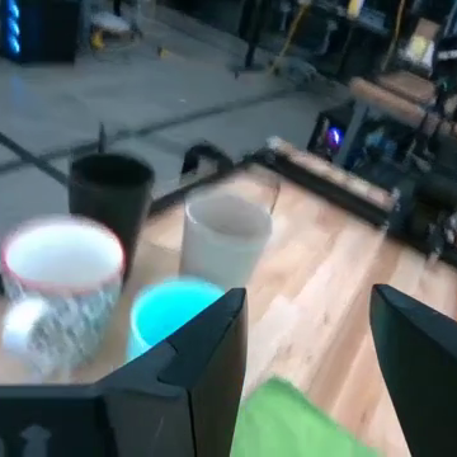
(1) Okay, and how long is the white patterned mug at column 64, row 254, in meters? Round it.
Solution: 0.13
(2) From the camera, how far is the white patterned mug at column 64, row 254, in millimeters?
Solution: 319
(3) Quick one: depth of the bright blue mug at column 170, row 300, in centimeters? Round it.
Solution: 34
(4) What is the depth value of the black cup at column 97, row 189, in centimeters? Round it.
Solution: 35
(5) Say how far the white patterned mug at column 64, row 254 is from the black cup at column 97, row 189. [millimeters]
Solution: 63
